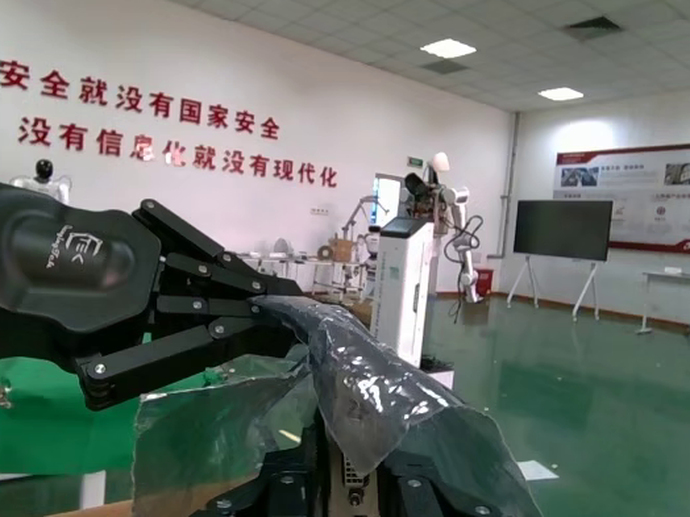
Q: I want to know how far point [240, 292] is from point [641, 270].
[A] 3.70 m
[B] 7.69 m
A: B
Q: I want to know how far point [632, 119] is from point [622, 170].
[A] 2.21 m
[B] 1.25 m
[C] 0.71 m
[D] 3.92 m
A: C
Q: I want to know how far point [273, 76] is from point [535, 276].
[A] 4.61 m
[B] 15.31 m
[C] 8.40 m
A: A
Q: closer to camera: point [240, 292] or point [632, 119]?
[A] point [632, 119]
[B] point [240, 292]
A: B
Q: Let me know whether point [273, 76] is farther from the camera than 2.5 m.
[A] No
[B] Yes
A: B
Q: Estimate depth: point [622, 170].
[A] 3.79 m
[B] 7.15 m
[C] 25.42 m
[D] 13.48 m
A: B
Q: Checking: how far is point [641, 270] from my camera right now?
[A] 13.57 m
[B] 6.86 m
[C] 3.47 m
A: B
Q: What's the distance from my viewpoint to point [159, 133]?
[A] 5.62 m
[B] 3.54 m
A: A
